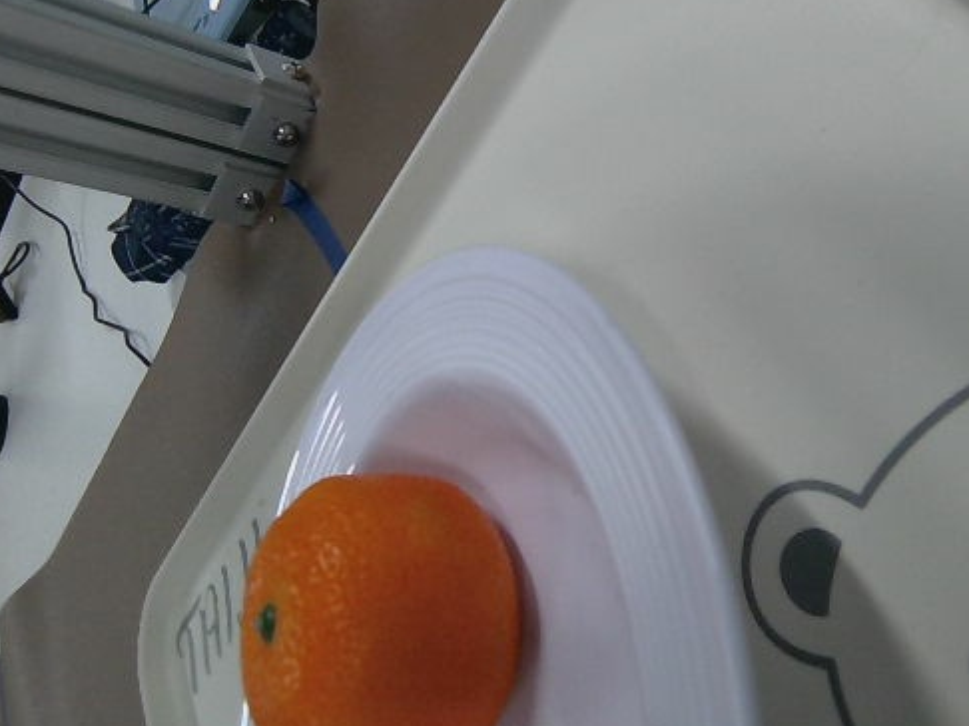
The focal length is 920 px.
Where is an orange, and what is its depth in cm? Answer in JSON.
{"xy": [379, 629], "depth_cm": 18.8}
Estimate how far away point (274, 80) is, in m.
0.352
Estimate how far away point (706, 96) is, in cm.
22.5
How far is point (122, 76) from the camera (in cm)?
32.1
